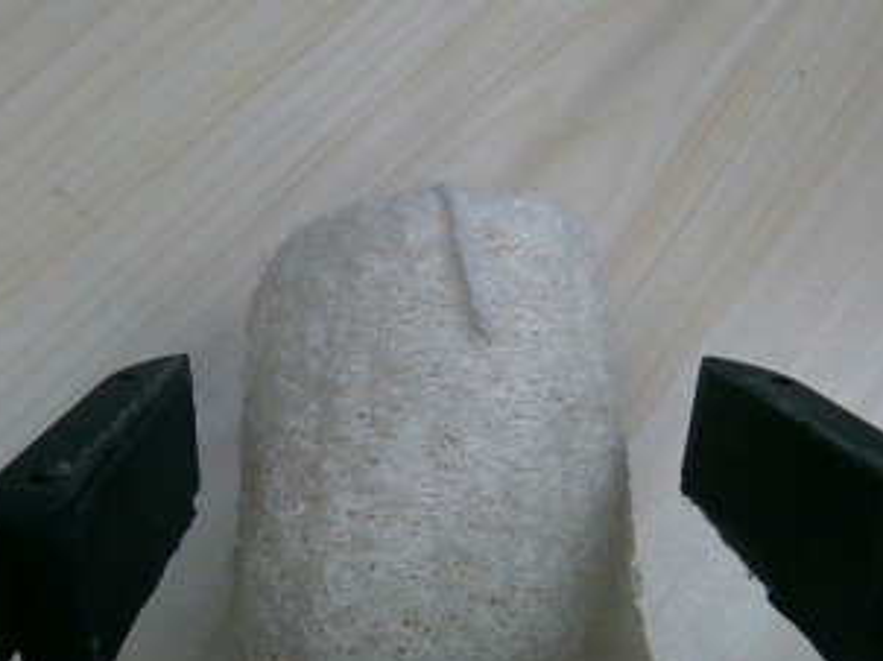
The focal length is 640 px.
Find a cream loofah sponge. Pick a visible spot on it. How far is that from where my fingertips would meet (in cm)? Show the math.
Where the fingertips would meet: pixel (443, 387), depth ≈ 11.2 cm
Cream loofah sponge: pixel (440, 469), depth ≈ 8.1 cm
Forward = object depth - fingertip depth = 8.1 - 11.2 = -3.1 cm
Right of the fingertips ≈ -0.3 cm
Down from the fingertips ≈ 0.9 cm
Total distance = sqrt(forward^2 + right^2 + down^2) = sqrt((-3.1)^2 + (-0.3)^2 + 0.9^2) = 3.2 cm
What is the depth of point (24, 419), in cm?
14.1
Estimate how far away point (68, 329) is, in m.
0.148
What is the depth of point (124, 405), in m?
0.078
